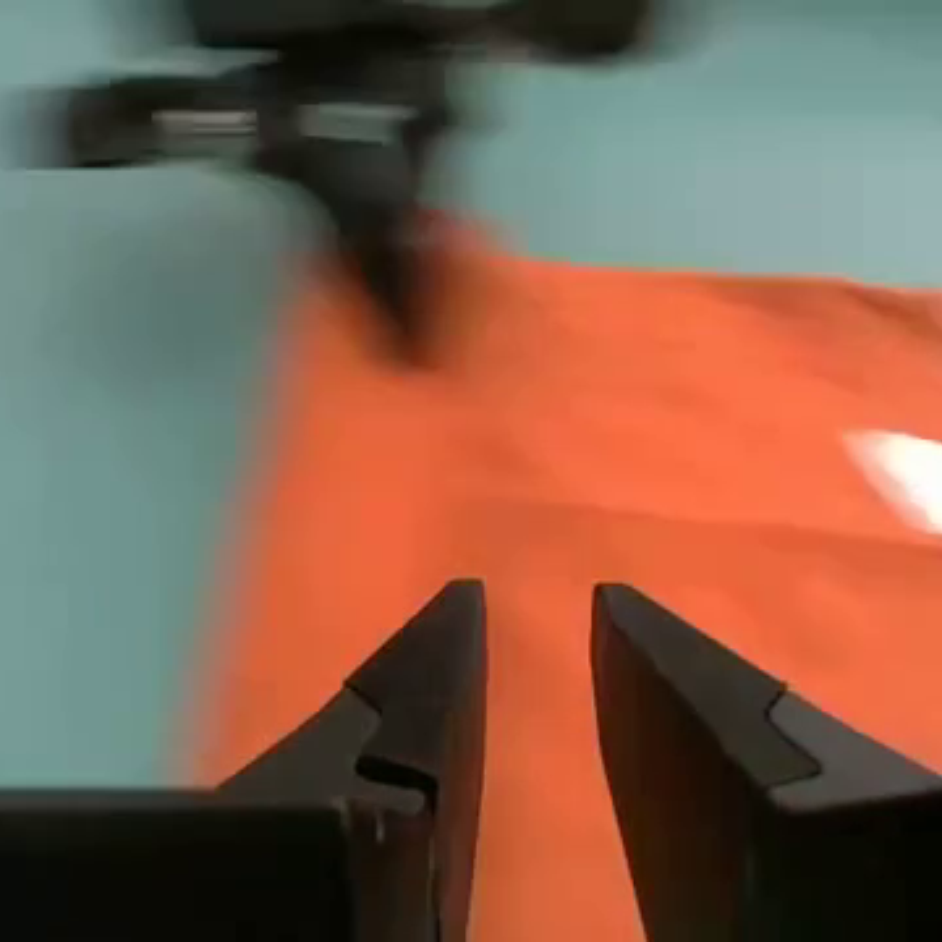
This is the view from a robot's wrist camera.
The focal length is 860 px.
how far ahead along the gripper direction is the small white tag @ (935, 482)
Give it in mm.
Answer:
192 mm.
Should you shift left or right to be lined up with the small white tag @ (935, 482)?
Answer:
Right.
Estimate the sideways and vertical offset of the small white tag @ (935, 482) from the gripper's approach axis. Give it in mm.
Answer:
Right 163 mm; down 55 mm.
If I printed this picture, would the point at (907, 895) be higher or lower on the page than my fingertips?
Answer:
Lower.
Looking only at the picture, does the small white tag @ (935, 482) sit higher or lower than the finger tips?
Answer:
Higher.
